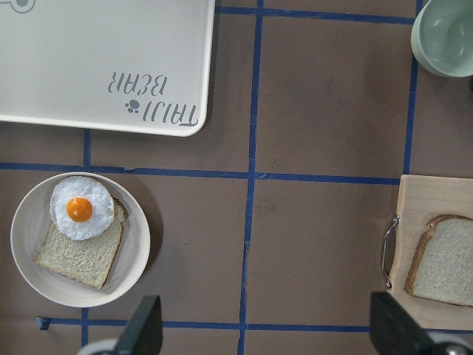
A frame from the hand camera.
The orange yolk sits 39.1 cm from the gripper's fingertips.
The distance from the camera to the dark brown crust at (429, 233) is 51.0 cm.
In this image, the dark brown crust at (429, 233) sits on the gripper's right.
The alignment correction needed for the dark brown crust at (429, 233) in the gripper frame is 27.2 cm to the right and 6.4 cm down.
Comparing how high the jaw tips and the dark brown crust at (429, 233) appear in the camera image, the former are lower.
